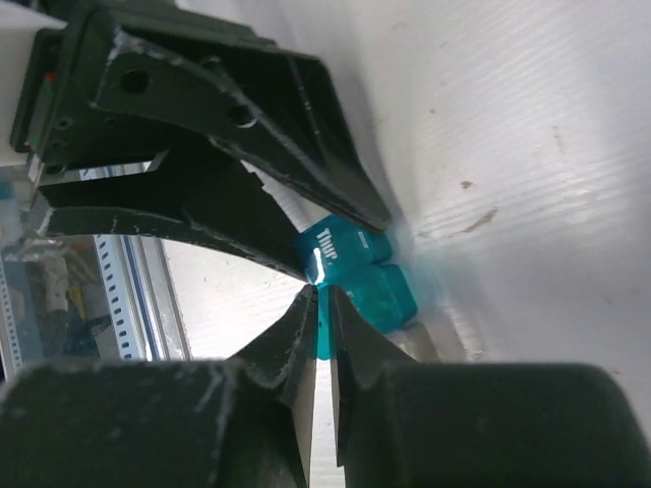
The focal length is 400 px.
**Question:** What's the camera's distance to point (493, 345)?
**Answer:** Approximately 16.3 cm.

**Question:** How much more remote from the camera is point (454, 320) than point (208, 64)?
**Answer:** Approximately 4.7 cm.

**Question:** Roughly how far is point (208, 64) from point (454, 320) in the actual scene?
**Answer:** Approximately 13.8 cm.

